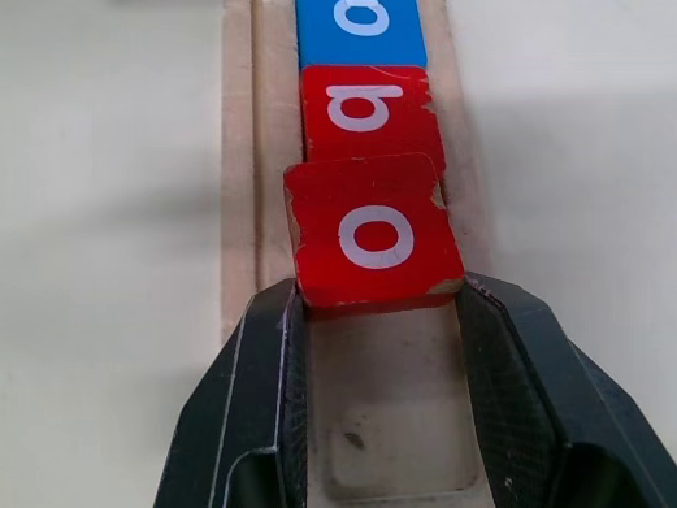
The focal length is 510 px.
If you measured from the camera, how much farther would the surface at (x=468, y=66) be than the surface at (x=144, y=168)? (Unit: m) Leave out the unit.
0.026

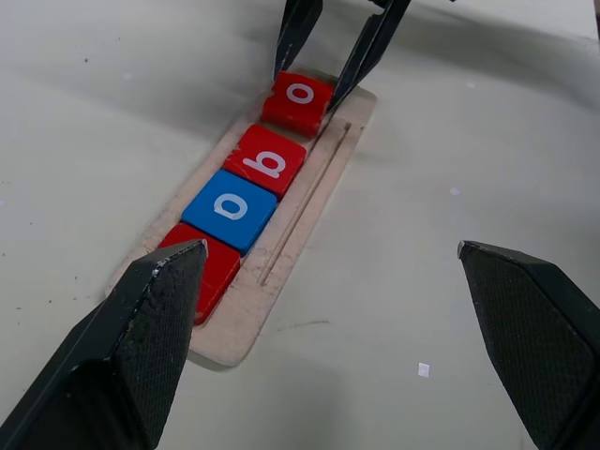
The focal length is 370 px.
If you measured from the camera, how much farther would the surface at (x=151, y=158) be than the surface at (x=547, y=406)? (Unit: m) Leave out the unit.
0.107

